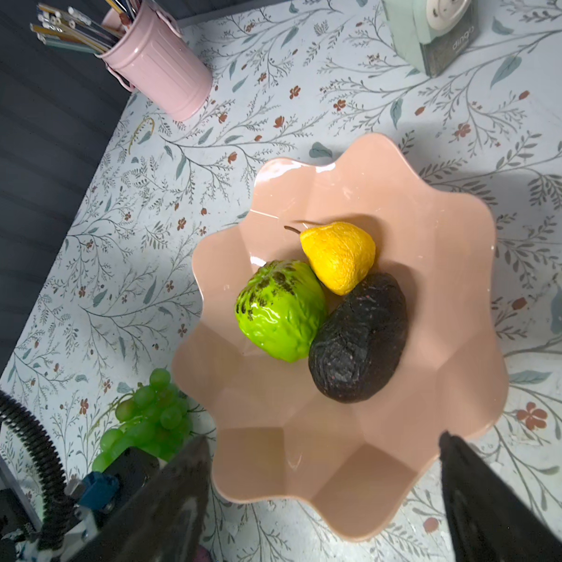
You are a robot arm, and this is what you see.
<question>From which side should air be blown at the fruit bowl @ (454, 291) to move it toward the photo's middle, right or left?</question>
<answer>right</answer>
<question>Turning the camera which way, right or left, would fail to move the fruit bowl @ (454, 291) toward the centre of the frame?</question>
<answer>left</answer>
